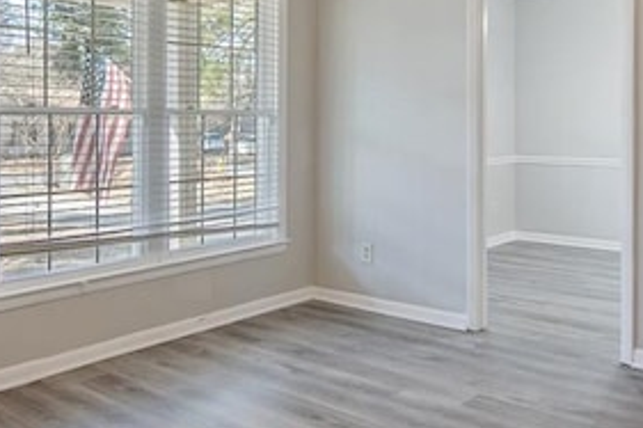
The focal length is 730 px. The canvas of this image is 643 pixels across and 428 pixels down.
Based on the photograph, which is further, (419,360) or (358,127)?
(358,127)

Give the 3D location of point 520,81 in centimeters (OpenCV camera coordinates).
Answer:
(211, -142, 772)

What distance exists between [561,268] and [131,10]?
414cm

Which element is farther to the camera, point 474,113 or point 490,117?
point 490,117

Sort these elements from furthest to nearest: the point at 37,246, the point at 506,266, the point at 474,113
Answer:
the point at 506,266, the point at 474,113, the point at 37,246

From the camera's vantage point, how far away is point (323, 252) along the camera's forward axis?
504cm

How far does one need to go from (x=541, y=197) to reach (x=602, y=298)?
2671 millimetres

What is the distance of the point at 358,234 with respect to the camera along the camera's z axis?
15.9ft

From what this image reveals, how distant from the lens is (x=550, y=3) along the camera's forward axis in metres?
7.34

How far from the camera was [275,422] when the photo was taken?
120 inches

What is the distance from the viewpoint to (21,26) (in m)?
3.27

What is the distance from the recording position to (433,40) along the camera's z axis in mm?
4362

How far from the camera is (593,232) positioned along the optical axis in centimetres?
726

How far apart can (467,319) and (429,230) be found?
22.4 inches

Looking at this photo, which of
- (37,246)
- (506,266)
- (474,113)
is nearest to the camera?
(37,246)

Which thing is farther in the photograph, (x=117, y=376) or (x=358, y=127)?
(x=358, y=127)

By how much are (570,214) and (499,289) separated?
2382mm

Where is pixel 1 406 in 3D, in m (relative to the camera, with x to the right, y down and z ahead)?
(-1.37, 0.81, 3.17)

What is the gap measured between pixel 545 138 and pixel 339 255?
359 centimetres

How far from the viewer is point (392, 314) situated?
4.69 meters

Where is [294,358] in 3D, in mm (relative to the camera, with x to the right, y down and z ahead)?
(-143, 728, 3841)

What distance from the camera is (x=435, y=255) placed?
449 centimetres

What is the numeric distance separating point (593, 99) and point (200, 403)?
5.46 m
